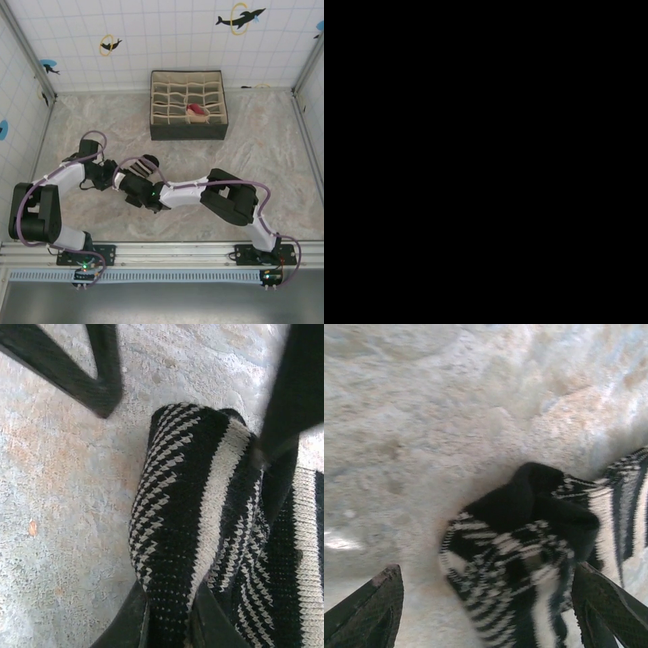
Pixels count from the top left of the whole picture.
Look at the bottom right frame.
Query: Which side would I find the sock at (525, 547) on relative to my fingers, left or right?
Result: right
Query: For the sock at (525, 547), give the up-or-down offset from the gripper's boresight in the wrist image. Give it in cm.
Result: 0.8 centimeters up
Query: What advance is still needed to bring the fingertips level with the sock at (525, 547)? Give it in cm.
Result: roughly 0.7 centimeters
